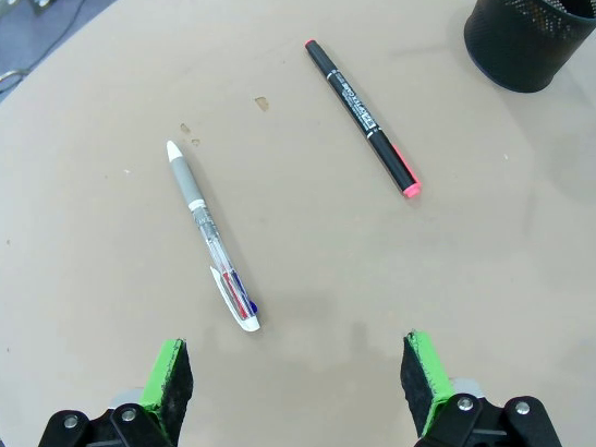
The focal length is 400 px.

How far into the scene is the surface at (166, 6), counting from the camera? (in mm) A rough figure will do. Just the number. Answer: 292
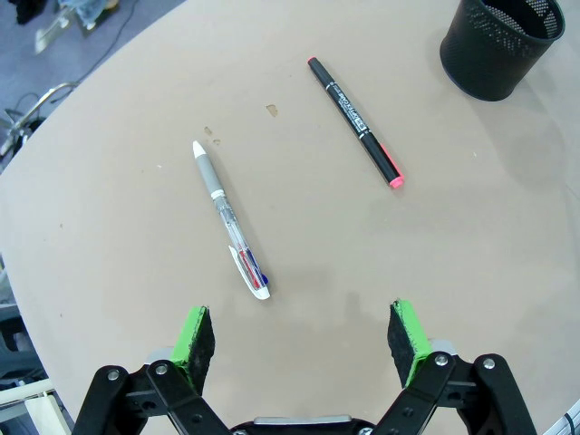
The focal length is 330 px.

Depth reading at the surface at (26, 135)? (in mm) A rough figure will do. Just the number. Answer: 1236
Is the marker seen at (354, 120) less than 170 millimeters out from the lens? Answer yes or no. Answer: No.
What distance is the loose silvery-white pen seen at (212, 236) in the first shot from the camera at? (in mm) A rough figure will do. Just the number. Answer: 251
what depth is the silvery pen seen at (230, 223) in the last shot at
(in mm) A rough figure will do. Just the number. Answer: 254
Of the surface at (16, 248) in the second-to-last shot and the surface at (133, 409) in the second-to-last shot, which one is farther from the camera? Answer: surface at (16, 248) in the second-to-last shot
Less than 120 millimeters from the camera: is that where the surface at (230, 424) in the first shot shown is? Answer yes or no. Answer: No.
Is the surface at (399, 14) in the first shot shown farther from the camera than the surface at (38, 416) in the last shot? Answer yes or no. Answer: No.
